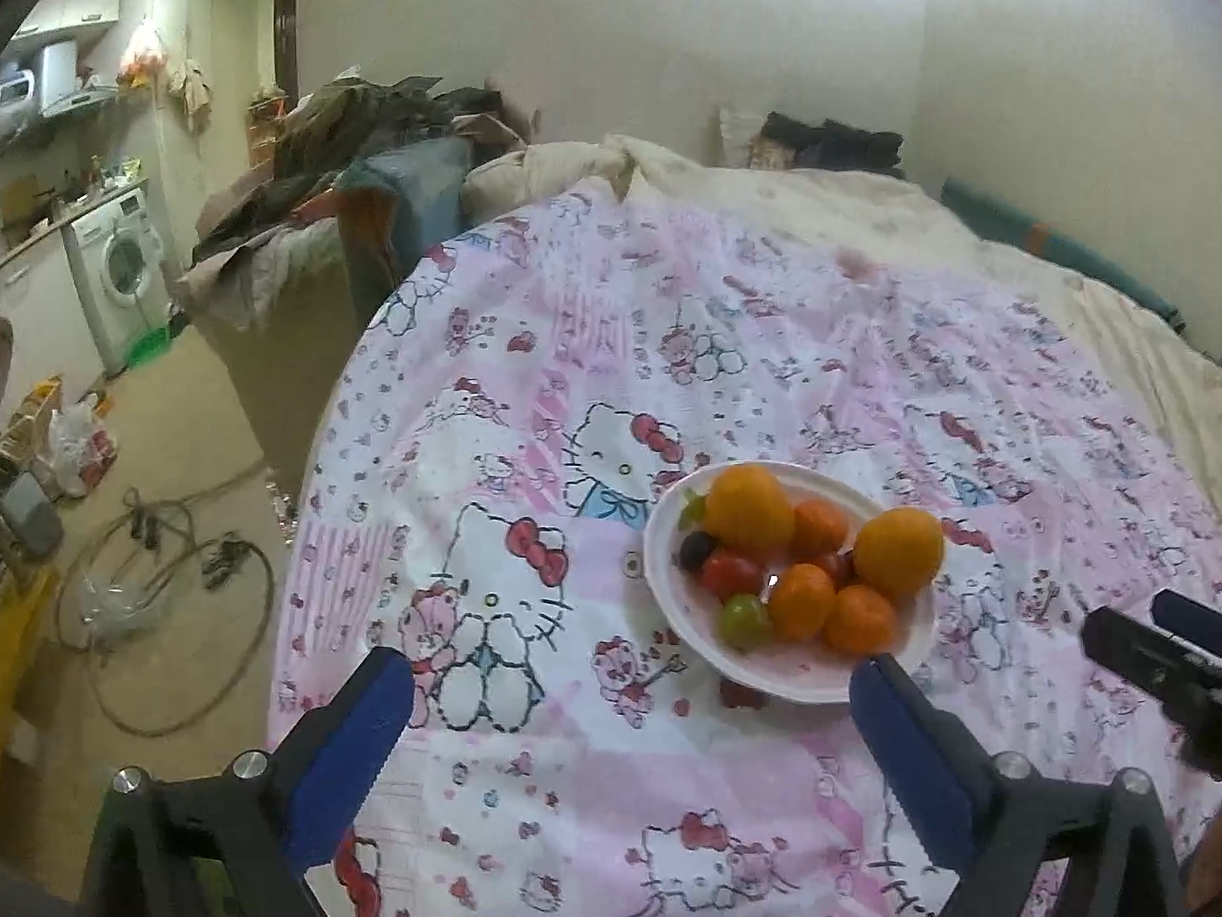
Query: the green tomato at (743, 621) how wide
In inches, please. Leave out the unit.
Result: 1.2
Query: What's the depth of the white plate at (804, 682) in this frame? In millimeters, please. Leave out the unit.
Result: 270
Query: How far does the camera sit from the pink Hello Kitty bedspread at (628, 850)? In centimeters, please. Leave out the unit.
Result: 19.6
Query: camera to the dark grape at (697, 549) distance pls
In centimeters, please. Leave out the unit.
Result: 32.0
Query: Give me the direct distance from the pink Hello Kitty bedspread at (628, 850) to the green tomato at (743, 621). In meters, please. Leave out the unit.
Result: 0.142
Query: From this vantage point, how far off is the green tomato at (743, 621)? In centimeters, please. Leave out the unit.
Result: 28.5
